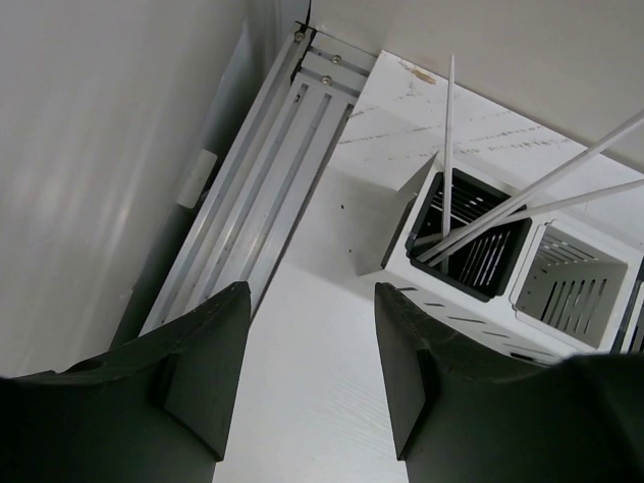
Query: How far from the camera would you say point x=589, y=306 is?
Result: Its depth is about 0.330 metres.
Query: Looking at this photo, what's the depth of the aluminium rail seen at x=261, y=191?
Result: That's 0.449 metres.
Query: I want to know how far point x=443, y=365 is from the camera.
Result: 0.070 metres, roughly.
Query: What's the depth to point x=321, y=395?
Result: The camera is 0.405 metres from point x=321, y=395.
